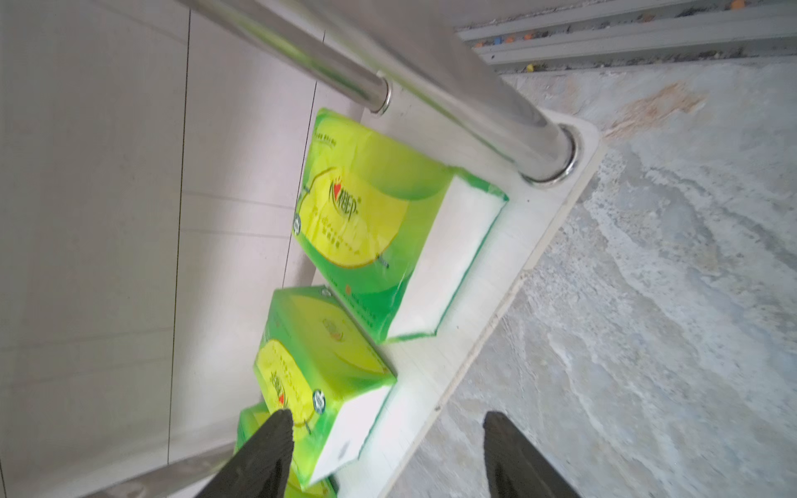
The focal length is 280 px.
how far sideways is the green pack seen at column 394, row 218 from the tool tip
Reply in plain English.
Close to 0.3 centimeters to the right.

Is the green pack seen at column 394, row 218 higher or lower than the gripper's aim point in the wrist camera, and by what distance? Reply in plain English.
Should be 4.1 centimeters up.

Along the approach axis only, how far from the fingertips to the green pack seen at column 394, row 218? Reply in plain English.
8.1 centimeters forward.

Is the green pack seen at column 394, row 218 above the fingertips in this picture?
Yes.

